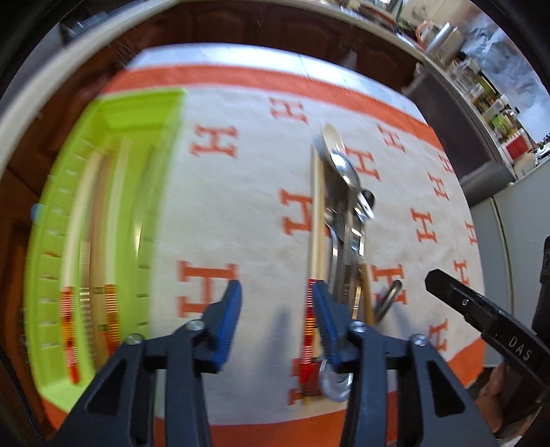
What distance is there between the green tray at (103, 220) and the red-banded chopstick at (315, 241) in inches? A rough figure will do. Answer: 8
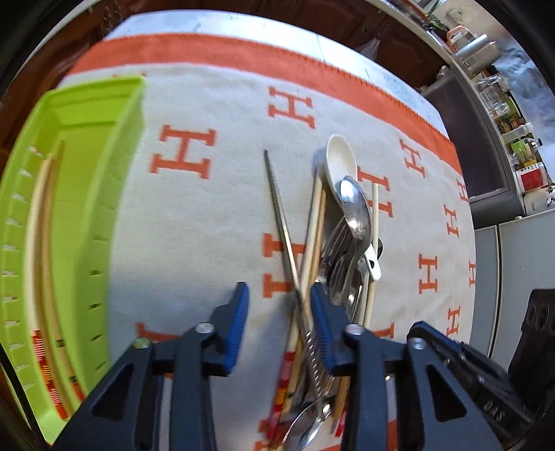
What distance is there between the cream blanket at (215, 222) and the metal chopstick at (281, 222) in inches? A rough figure will do. Answer: 2
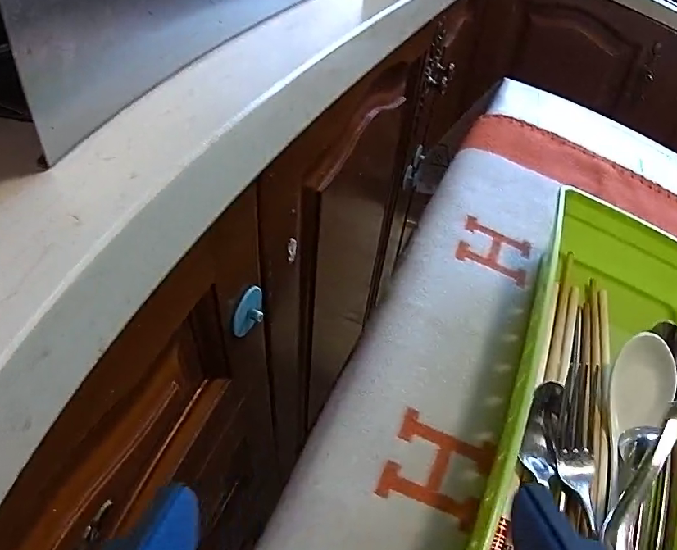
What distance is there between point (263, 72) and the brown cupboard doors at (154, 395) in inches? A rough figure will do. Answer: 7
